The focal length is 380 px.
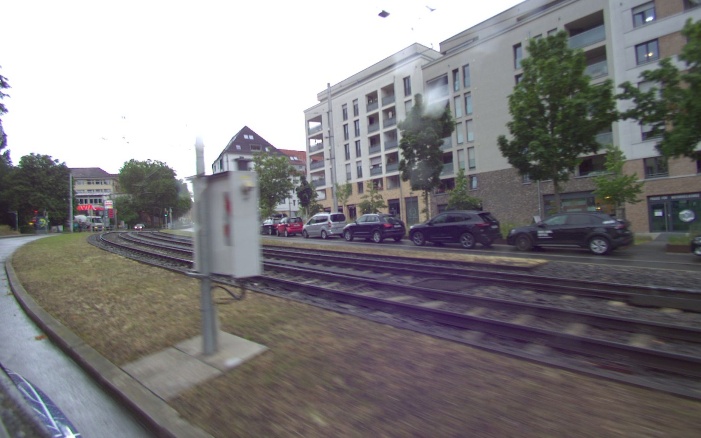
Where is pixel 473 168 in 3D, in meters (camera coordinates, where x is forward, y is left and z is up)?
(40.47, -13.07, 5.26)

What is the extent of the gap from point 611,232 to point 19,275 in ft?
59.3

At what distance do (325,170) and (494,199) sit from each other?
28.2 metres

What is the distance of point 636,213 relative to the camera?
29.9m

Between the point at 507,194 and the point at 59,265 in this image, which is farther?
the point at 507,194

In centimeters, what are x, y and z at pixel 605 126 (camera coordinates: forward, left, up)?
(1580, -1051, 373)

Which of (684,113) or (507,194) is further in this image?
(507,194)

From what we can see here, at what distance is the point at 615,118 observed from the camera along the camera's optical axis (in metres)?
15.3

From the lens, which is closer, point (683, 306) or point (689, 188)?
point (683, 306)

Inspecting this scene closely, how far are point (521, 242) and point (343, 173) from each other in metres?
42.0

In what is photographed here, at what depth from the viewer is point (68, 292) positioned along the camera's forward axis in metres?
6.94

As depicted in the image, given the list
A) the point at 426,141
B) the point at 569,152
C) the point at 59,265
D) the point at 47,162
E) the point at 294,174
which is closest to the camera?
the point at 59,265

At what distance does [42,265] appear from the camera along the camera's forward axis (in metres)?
11.6

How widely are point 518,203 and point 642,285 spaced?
1211 inches

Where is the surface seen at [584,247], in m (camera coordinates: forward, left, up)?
(13.71, -8.36, -0.98)

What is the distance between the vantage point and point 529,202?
3600 centimetres

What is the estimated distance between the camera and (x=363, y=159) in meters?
52.6

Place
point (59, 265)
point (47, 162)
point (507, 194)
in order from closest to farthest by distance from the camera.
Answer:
1. point (59, 265)
2. point (507, 194)
3. point (47, 162)

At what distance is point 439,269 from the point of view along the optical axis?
10.5m

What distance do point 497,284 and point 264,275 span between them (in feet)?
18.5

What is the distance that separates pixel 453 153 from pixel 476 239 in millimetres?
27244

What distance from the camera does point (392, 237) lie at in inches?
816

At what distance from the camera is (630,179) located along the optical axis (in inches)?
973
